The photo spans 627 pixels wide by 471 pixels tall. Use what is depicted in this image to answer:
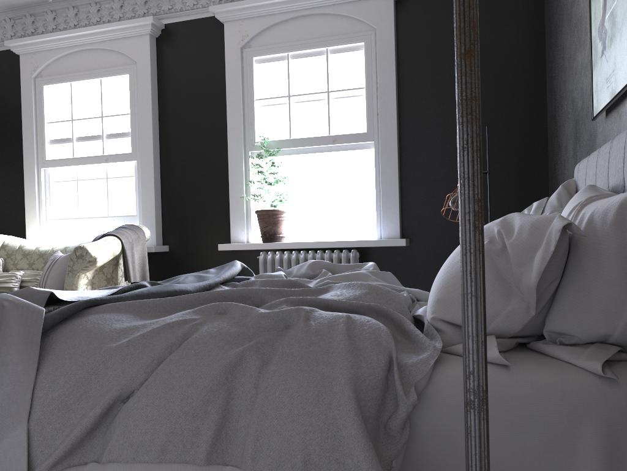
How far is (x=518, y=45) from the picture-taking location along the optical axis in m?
5.16

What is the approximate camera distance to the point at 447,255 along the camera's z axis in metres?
5.39

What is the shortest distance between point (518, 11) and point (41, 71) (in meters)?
5.49

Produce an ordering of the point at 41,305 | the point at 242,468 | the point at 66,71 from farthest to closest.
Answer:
the point at 66,71 → the point at 41,305 → the point at 242,468

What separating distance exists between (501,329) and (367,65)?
4.41 m

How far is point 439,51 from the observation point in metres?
5.38

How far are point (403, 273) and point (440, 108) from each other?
66.2 inches

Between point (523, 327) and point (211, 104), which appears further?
point (211, 104)

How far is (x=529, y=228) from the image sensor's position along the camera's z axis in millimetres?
1512

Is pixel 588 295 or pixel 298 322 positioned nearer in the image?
pixel 588 295

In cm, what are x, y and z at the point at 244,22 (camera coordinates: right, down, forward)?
(-74, -239, 582)

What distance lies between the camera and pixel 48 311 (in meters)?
2.03

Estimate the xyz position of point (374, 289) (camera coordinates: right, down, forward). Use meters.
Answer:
(0.23, 0.17, 2.07)

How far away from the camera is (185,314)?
188cm

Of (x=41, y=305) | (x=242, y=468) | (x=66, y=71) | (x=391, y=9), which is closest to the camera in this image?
(x=242, y=468)

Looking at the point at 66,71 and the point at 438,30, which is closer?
the point at 438,30

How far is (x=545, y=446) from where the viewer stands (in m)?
1.34

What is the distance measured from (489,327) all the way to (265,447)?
72 centimetres

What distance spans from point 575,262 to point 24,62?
708 cm

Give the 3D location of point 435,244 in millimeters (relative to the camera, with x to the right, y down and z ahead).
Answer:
(1220, -20, 5423)

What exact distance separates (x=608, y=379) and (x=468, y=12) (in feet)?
3.30

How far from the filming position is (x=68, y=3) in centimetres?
653

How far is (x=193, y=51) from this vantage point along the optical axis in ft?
20.2
